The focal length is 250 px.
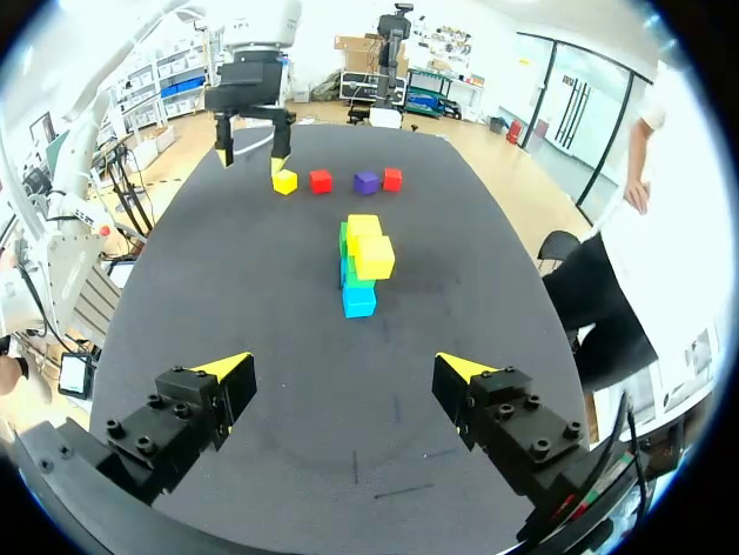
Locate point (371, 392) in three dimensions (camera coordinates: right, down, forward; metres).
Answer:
(0.004, 0.113, 0.228)

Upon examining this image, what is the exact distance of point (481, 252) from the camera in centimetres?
36.9

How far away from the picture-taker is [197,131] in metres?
2.24

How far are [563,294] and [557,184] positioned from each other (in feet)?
11.14

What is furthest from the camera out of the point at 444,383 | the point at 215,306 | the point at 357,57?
the point at 357,57

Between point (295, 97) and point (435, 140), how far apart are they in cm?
355.4

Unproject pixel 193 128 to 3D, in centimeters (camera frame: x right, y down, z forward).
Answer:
(-239.1, -204.9, 231.1)

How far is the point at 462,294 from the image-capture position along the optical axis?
31.4 centimetres

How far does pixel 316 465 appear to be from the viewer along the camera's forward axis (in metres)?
0.17

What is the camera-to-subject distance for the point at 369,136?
0.58 m

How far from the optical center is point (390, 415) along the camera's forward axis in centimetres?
21.5

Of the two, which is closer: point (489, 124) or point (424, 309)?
point (424, 309)

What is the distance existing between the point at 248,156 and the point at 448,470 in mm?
651

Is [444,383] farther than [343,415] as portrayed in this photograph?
No

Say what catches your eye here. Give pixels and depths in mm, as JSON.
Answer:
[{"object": "red cube", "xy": [321, 181], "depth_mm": 390}, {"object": "purple cube", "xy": [365, 181], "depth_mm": 395}, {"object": "loose yellow cube", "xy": [284, 181], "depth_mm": 376}]

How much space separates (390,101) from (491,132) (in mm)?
2333

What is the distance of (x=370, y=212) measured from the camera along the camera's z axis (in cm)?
38.9

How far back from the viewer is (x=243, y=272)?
289mm
